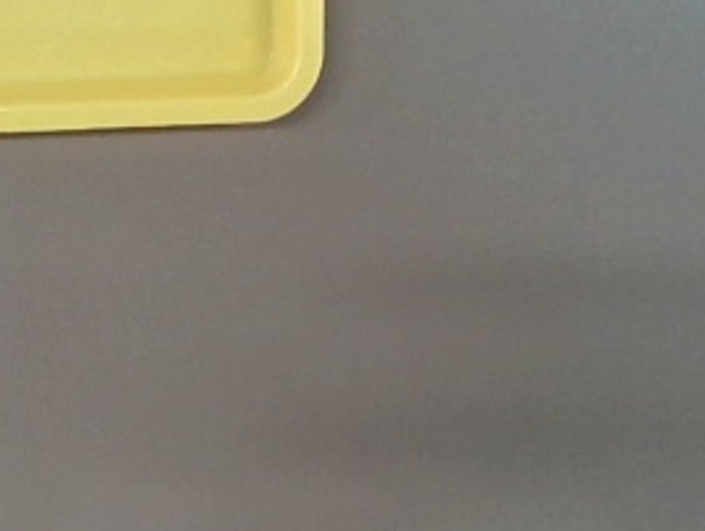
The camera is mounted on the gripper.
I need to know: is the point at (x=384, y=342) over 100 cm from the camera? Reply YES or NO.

NO

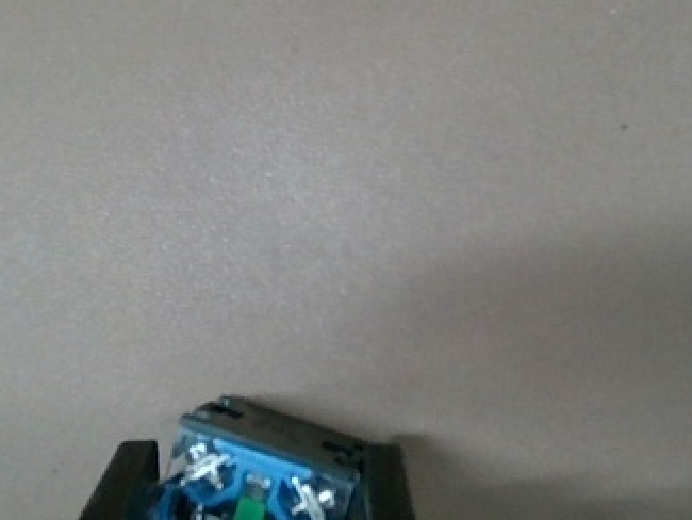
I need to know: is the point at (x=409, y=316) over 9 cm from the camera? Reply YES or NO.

YES

